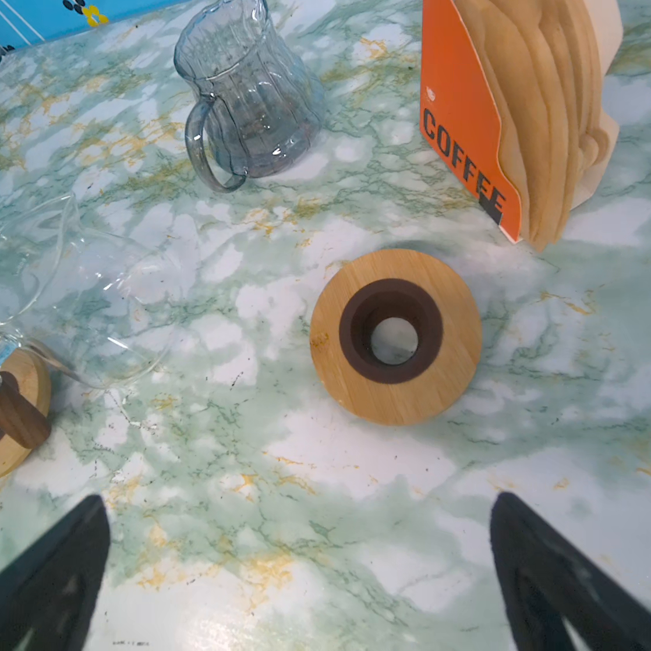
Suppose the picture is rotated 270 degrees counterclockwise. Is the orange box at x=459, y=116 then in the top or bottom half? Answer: Bottom.
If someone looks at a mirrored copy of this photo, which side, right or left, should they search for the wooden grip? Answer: Right.
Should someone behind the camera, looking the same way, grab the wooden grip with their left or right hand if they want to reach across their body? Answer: Right.
